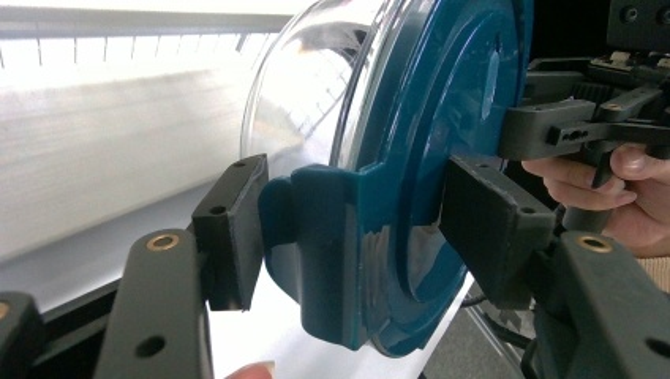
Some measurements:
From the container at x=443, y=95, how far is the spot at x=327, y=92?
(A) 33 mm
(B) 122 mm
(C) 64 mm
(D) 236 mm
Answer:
(A)
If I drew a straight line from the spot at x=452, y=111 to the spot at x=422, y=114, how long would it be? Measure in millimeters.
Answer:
17 mm
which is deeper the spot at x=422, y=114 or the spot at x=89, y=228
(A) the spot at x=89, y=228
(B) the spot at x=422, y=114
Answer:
(A)
